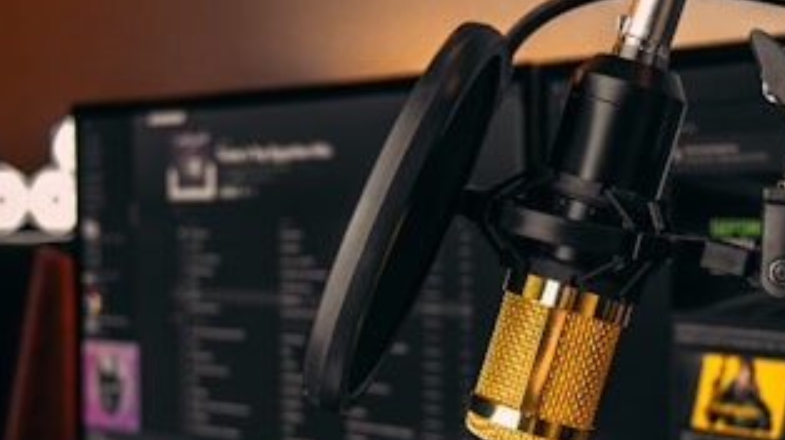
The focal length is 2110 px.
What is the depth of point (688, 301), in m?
1.237
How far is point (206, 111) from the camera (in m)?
1.575
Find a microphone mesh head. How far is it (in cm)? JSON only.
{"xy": [546, 371], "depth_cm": 83.6}
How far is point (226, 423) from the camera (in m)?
1.578
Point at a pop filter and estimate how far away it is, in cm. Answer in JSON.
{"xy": [403, 213], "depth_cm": 83.4}
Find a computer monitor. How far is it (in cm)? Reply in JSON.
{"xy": [253, 293], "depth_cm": 154.4}
